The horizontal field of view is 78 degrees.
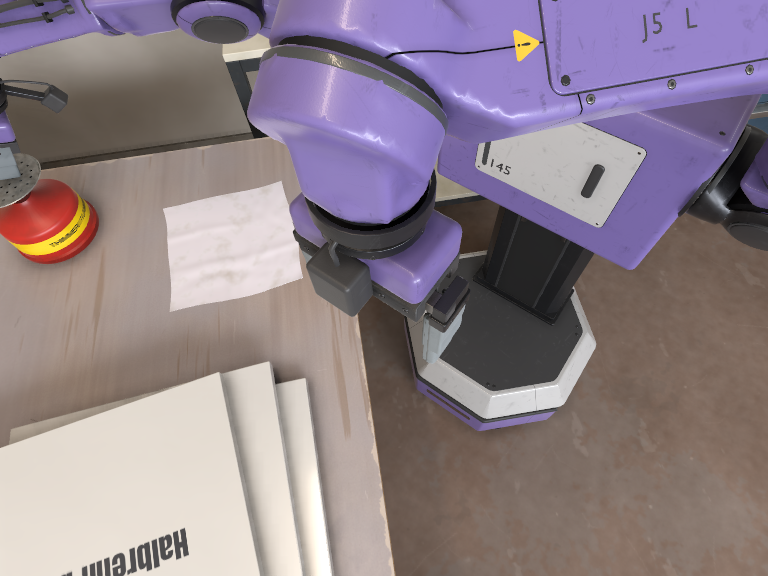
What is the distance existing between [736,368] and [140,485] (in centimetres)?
161.2

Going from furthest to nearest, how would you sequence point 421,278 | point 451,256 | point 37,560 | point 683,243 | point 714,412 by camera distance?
1. point 683,243
2. point 714,412
3. point 37,560
4. point 451,256
5. point 421,278

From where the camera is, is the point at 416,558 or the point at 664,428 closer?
the point at 416,558

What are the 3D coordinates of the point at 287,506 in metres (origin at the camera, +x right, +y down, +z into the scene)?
(-0.120, 0.271, 0.590)

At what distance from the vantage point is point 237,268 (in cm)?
79.9

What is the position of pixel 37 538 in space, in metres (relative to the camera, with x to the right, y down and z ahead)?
(-0.414, 0.300, 0.568)

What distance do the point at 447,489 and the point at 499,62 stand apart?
1.310 metres

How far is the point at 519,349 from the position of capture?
4.054 ft

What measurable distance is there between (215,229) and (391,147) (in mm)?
737

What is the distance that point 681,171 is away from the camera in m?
0.514

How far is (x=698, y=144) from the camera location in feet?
1.579

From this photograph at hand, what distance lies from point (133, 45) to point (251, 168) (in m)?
0.962

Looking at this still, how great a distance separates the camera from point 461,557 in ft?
4.056

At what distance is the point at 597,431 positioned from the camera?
4.496ft

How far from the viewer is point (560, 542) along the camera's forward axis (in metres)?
1.243

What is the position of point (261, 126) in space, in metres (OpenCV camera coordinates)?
(-0.050, -0.066, 0.193)

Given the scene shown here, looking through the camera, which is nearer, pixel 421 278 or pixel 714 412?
pixel 421 278

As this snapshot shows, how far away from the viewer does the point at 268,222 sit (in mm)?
842

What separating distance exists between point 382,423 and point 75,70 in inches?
58.71

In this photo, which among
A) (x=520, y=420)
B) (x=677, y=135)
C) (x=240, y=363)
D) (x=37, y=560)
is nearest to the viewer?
(x=677, y=135)

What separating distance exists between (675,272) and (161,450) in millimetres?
1631

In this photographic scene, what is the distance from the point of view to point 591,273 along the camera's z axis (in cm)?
161.4
